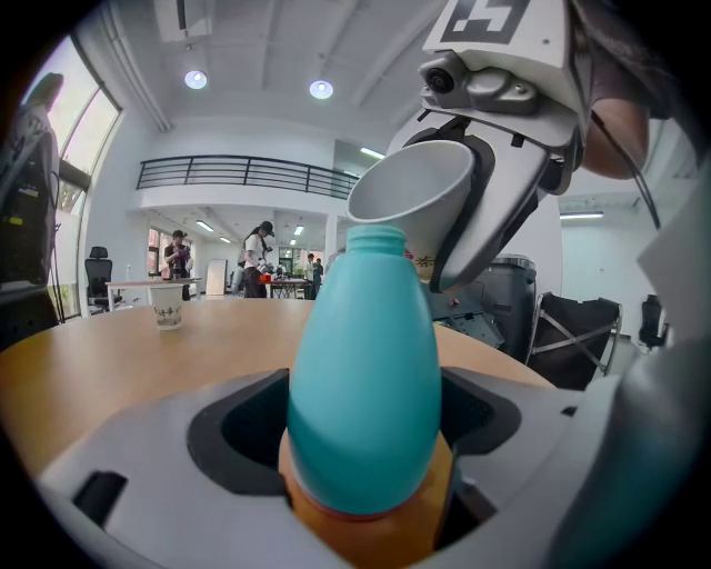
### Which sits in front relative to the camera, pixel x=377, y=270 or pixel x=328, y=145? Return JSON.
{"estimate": "pixel x=377, y=270"}

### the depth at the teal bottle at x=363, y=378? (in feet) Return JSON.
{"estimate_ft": 0.2}

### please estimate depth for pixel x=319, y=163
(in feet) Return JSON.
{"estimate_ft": 11.5}

